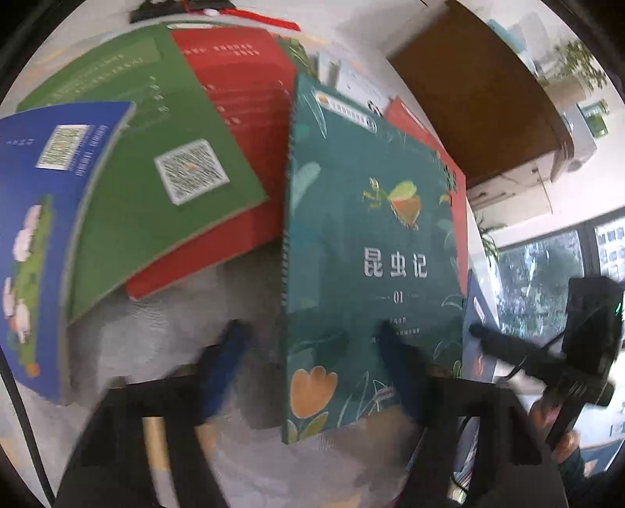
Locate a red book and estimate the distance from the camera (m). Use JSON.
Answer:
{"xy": [242, 117], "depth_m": 0.122}

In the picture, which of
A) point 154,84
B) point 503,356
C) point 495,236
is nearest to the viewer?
point 154,84

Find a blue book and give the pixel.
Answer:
(43, 219)

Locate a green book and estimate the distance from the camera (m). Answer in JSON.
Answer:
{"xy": [156, 188], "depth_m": 0.089}

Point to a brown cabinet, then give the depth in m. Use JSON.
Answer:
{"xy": [481, 98], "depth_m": 0.278}

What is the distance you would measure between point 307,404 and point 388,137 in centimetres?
17.8

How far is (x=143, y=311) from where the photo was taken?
9.7 centimetres

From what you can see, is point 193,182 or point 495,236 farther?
point 495,236

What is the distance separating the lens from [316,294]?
0.355 ft

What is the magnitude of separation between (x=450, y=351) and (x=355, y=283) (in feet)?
0.381

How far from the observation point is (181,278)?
0.096 meters

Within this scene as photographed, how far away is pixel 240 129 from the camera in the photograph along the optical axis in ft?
0.392

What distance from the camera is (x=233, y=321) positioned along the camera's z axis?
10.9cm

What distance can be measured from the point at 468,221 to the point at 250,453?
1.241ft

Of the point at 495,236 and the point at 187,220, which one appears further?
the point at 495,236

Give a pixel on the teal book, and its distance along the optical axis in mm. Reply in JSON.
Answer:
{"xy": [367, 242], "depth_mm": 128}

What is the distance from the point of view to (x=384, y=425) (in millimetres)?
150

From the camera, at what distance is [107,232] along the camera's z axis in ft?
0.252

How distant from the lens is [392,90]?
0.294m

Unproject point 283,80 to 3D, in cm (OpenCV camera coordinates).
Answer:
(-2.0, -14.1, 14.9)

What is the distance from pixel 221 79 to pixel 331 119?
84mm

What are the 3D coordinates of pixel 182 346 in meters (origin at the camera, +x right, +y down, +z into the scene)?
(-0.064, 0.043, 0.103)
